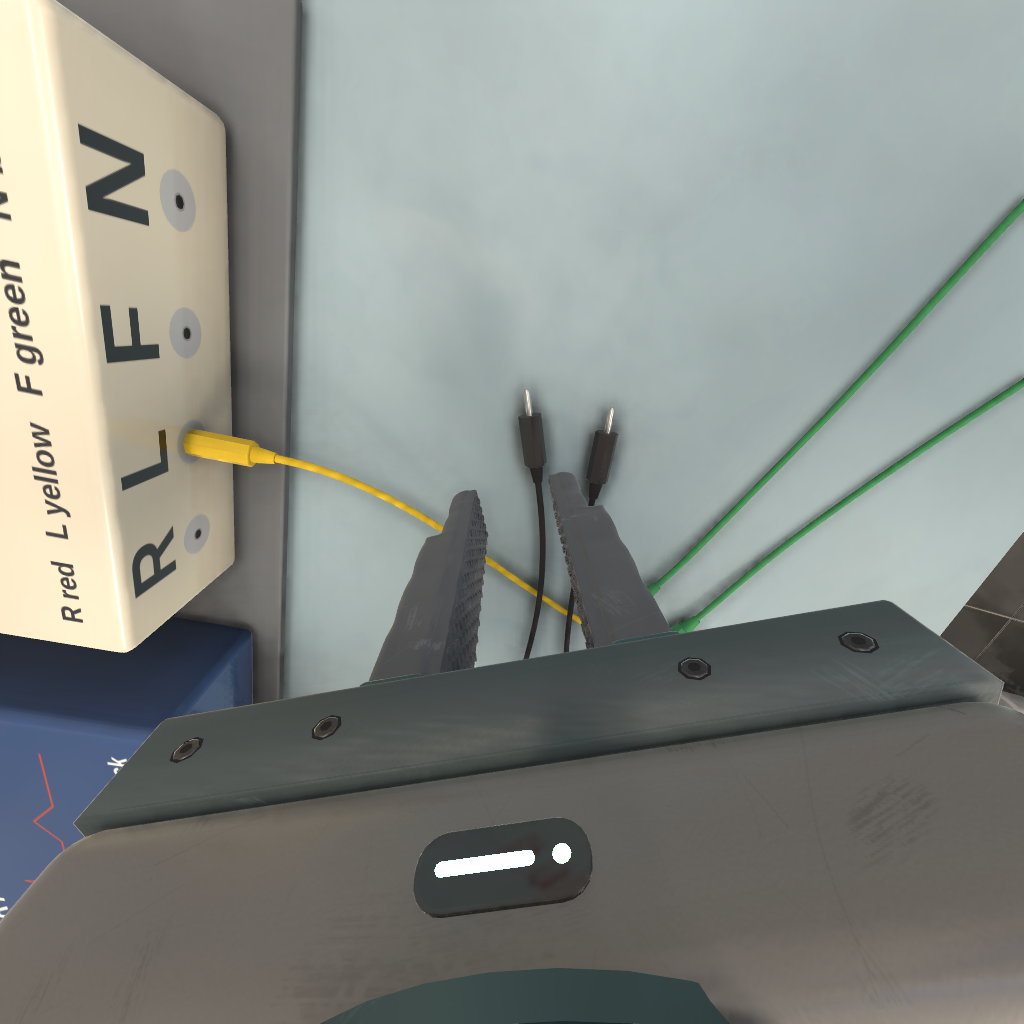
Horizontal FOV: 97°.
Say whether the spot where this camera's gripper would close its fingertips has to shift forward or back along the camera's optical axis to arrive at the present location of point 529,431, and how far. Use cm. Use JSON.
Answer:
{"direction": "forward", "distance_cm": 3.2}

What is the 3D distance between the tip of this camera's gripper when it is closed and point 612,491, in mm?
81

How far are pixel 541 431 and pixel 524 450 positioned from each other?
14mm

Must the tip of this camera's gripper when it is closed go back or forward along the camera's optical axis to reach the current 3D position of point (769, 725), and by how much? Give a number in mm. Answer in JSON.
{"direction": "back", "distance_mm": 149}

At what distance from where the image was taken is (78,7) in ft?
0.587

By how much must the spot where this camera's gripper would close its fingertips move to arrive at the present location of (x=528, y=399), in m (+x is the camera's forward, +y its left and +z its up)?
(0.029, -0.006, 0.056)

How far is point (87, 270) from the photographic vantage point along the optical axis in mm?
143

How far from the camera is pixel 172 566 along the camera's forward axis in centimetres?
21.3

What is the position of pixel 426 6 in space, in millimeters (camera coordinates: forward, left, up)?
(185, 35, 206)

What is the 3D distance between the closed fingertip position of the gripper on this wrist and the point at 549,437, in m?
0.062

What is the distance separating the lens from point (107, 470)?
6.55 inches

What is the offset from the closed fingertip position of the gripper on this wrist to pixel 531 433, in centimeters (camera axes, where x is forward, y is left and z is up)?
(3.2, -0.8, 3.9)

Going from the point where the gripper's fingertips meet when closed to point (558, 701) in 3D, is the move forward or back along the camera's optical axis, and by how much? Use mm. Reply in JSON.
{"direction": "back", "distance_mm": 140}

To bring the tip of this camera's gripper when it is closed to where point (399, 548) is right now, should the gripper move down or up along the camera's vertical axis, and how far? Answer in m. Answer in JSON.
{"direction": "down", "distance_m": 0.025}

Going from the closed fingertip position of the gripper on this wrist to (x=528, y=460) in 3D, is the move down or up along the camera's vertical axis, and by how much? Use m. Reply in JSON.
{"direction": "up", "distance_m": 0.025}

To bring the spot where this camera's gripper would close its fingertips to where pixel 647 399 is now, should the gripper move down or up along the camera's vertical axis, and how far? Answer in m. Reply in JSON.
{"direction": "up", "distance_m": 0.058}

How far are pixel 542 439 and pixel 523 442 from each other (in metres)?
0.010

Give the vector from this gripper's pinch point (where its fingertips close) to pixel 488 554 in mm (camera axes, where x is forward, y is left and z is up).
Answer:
(73, 17, -29)

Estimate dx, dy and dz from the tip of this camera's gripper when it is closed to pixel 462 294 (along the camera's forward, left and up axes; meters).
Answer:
(0.017, 0.027, 0.106)

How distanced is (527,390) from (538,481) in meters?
0.050
